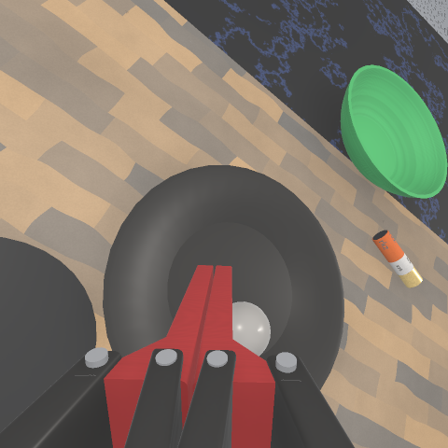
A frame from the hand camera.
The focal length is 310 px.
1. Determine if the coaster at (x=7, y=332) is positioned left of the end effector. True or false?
true
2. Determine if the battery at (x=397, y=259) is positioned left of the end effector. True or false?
false
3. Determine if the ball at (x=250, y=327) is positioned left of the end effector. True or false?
false
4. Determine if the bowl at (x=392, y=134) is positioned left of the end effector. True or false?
false
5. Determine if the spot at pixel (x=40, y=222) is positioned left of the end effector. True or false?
true
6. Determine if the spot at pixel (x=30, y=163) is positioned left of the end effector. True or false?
true
